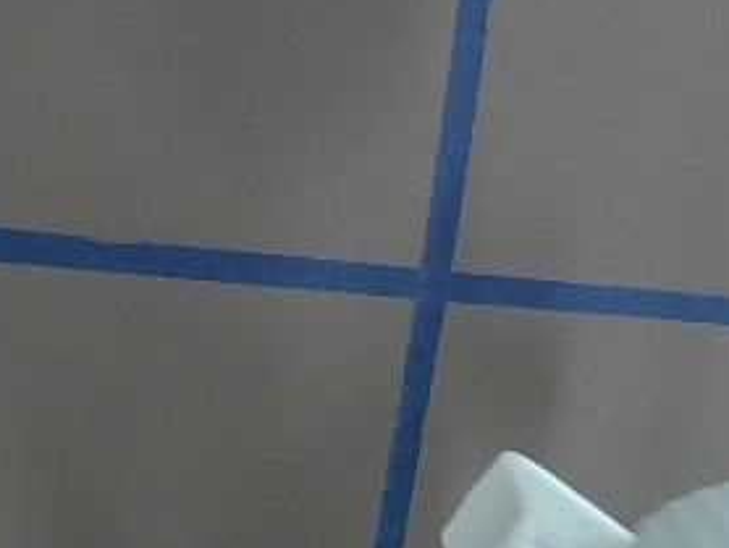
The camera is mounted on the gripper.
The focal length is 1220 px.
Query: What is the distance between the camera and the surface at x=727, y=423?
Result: The surface at x=727, y=423 sits about 16.0 inches away.
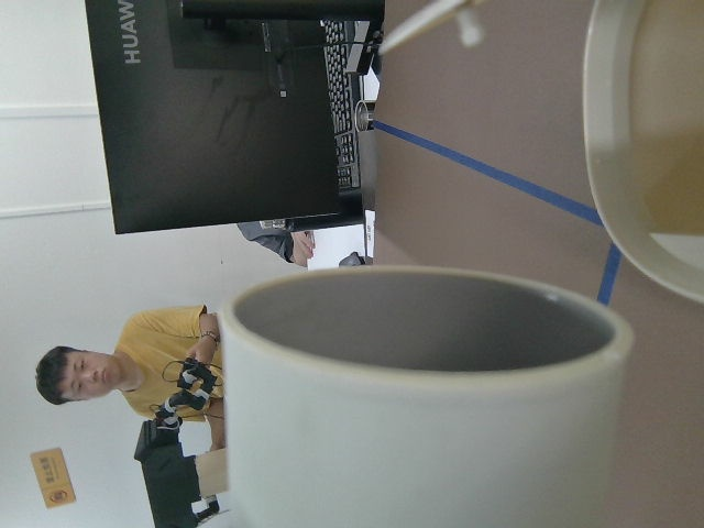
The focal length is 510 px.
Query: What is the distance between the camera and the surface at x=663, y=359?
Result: The surface at x=663, y=359 sits about 13.1 inches away.
